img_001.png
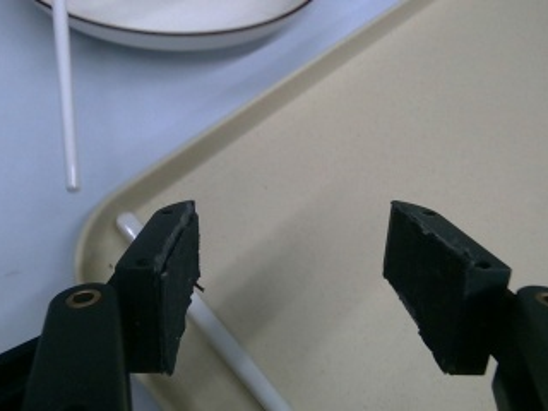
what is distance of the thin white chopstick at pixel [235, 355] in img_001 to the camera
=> 14 cm
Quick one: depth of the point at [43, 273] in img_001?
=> 14 cm
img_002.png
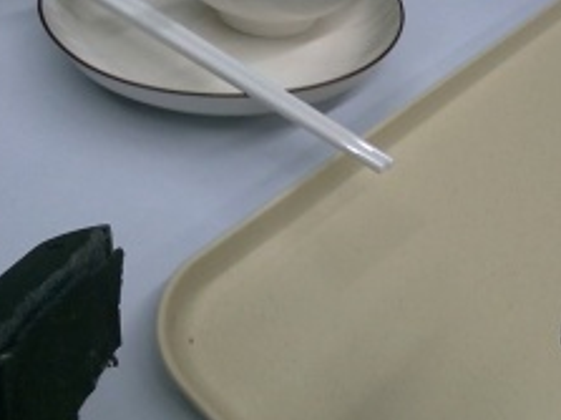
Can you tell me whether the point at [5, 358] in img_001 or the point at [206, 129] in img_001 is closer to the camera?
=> the point at [5, 358] in img_001
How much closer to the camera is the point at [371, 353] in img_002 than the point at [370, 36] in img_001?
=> 3 cm
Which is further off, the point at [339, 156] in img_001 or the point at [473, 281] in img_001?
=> the point at [339, 156] in img_001
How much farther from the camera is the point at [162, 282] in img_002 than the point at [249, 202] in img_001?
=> 4 cm
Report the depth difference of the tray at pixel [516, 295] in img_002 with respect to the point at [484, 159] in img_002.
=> -5 cm
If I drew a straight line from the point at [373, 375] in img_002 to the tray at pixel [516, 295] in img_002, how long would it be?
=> 7 cm
